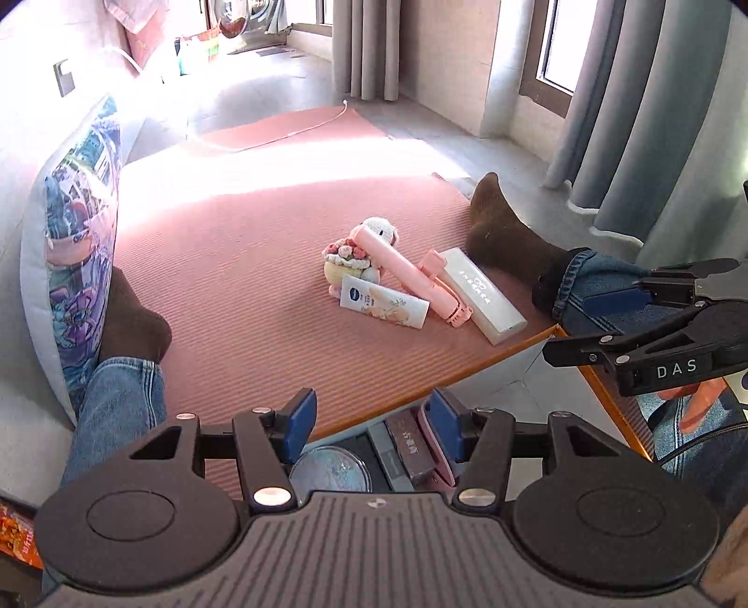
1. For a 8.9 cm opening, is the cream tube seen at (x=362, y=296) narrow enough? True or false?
true
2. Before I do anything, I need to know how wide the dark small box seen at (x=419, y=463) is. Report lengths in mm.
Looks like 24 mm.
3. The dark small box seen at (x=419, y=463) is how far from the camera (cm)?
I'd say 25.4 cm.
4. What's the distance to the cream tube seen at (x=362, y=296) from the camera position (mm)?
It's roughly 412 mm from the lens.
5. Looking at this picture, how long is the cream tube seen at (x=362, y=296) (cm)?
It's about 10.4 cm long.
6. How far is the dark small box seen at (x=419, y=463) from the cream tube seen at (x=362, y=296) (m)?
My estimate is 0.215 m.
